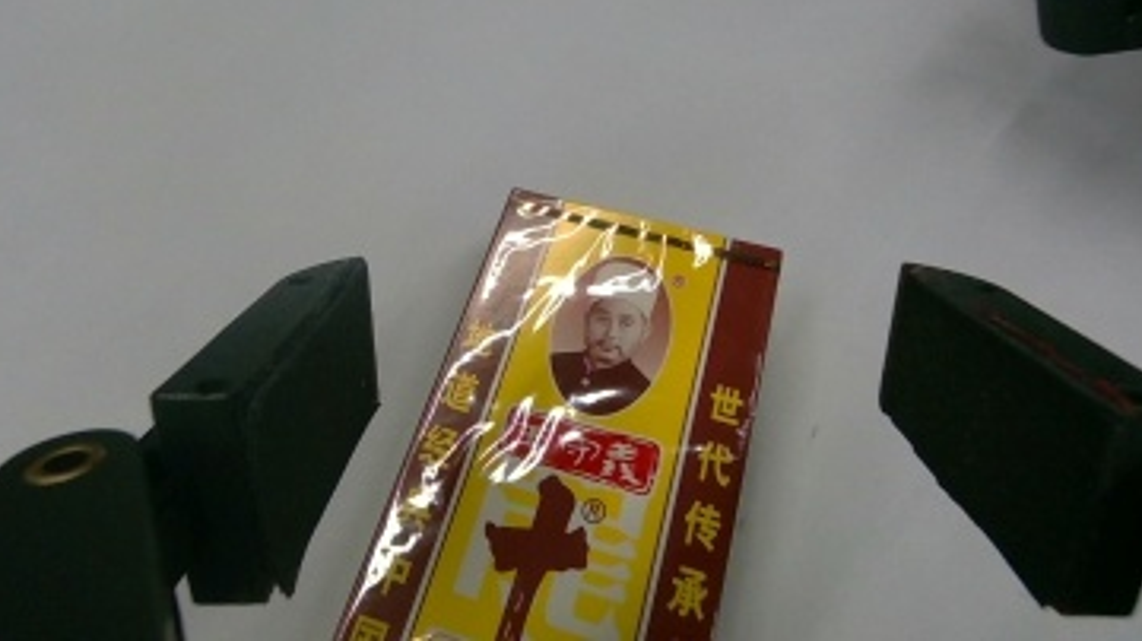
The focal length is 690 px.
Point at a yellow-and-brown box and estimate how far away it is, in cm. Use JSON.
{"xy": [553, 534], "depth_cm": 11.6}
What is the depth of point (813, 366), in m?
0.153
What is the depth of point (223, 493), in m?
0.064
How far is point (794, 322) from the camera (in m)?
0.158
